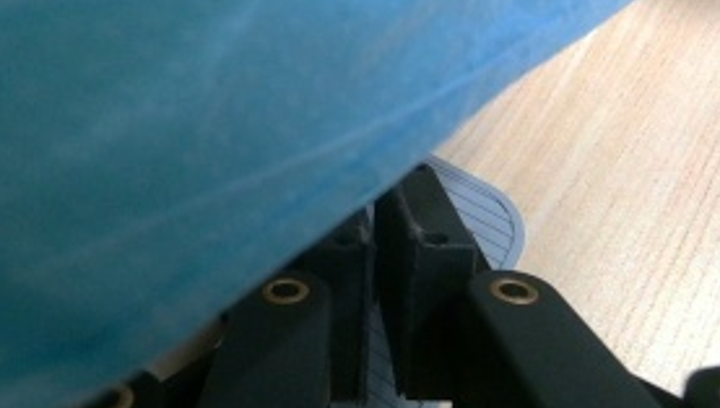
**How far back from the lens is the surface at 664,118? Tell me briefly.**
I'd say 0.147 m.

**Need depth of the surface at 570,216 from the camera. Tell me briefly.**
About 0.132 m.

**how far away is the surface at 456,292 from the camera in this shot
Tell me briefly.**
Roughly 0.074 m.

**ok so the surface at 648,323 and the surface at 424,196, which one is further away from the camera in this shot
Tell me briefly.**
I think the surface at 648,323.

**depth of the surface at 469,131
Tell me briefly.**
Close to 0.145 m.

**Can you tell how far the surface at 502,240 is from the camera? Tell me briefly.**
0.126 m or so.

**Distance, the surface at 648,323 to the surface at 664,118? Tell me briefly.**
About 0.057 m, straight-line.

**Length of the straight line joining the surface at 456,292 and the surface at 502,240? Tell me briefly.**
~0.055 m

